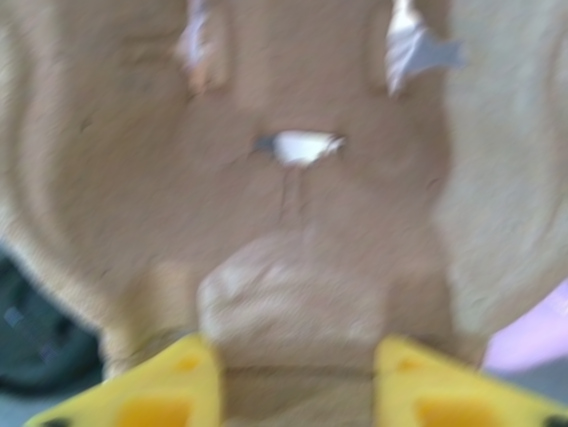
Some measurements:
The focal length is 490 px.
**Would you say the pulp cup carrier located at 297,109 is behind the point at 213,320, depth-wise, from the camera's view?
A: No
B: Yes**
B

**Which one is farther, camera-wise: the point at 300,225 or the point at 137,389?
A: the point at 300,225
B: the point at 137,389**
A

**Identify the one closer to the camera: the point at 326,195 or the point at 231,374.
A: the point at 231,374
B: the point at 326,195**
A

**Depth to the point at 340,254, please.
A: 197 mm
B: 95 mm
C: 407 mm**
B

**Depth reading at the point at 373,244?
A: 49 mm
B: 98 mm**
B

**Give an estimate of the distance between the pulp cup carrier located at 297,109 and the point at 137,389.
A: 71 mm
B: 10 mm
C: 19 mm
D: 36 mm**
A

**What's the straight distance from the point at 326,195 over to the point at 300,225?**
10 mm

